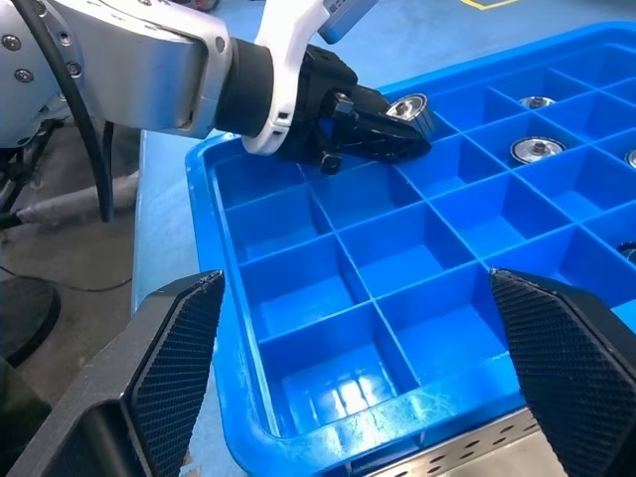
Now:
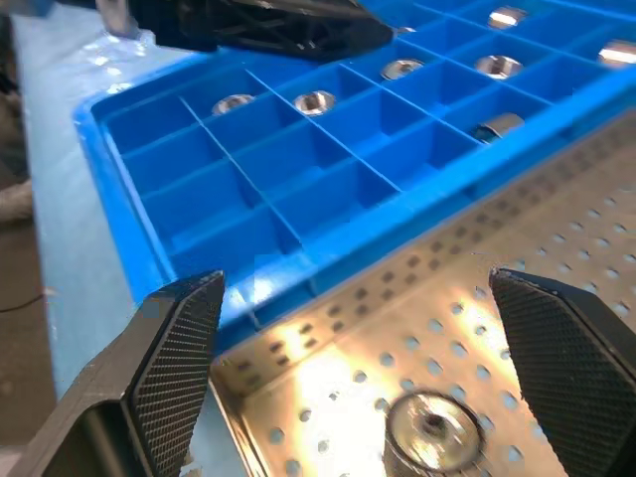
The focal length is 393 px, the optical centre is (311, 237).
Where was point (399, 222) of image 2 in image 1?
hidden
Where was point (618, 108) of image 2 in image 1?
out of view
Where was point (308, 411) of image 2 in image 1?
out of view
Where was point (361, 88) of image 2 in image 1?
[487, 169]
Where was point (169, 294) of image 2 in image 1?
on the gripper
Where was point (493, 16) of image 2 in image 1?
out of view
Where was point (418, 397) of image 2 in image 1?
out of view
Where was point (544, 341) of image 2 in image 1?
on the gripper
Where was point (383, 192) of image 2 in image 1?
hidden
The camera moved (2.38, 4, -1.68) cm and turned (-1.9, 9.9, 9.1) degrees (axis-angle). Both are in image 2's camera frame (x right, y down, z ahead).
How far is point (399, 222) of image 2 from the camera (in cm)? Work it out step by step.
In image 1: hidden, so can't triangulate
Estimated depth: about 16.5 cm
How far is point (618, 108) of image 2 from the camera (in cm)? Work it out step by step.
In image 1: out of view, so can't triangulate
Estimated depth: about 21.0 cm
